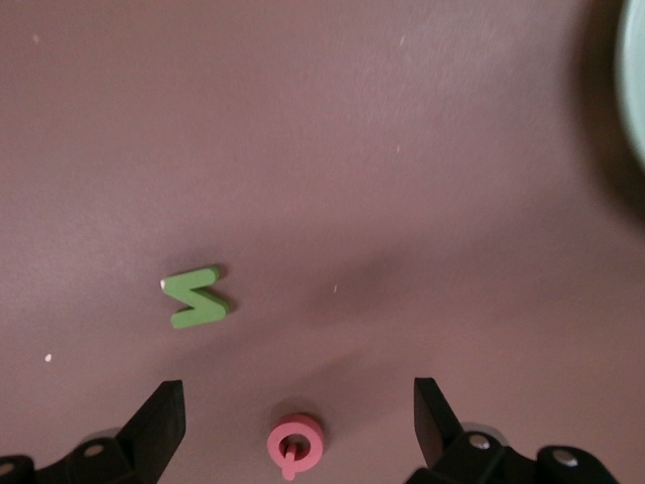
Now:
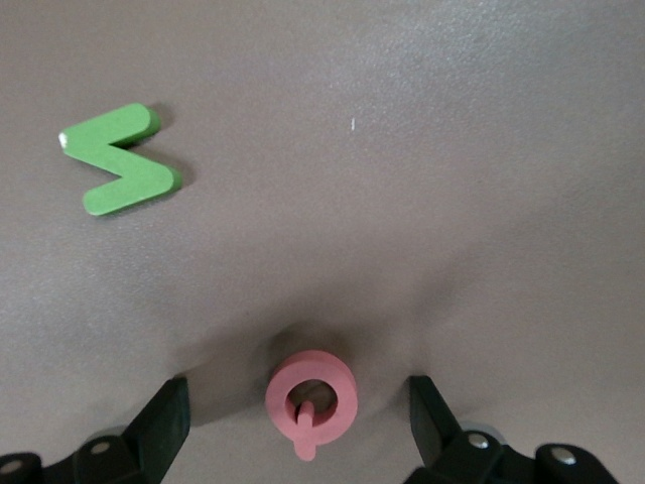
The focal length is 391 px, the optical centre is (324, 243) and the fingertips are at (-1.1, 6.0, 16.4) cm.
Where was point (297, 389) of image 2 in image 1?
[287, 439]
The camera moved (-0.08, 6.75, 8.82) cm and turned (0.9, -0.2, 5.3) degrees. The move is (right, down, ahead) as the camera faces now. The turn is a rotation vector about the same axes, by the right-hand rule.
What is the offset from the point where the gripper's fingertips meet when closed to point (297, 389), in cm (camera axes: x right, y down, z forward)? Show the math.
In image 1: (287, 439)
Lens distortion: small
Without the rotation = (287, 439) rotated by (-0.9, 0.2, -5.3) degrees = (307, 449)
Disparity in y = 449 - 389 = 60 px
Pixels from centre = 449 - 243 = 206 px
Depth = (focal length · move down - pixels from centre · move ahead) / disparity = (391 · 6.75 - 206 · 8.82) / 60 = (2639.25 - 1816.92) / 60 = 822.33 / 60 = 13.7 cm
Right of the camera = (x - centre x) · depth / focal length = (297 - 324) · 13.7 / 391 = -0.9 cm
Down from the camera = (y - centre y) · depth / focal length = (389 - 243) · 13.7 / 391 = 5.1 cm
Offset = (right, down, depth) - fingertips = (-0.9, 5.1, 13.7) - (-1.1, 6.0, 16.4) = (0.2, -0.9, -2.7) cm
If I closed now, would that point be between the fingertips? maybe
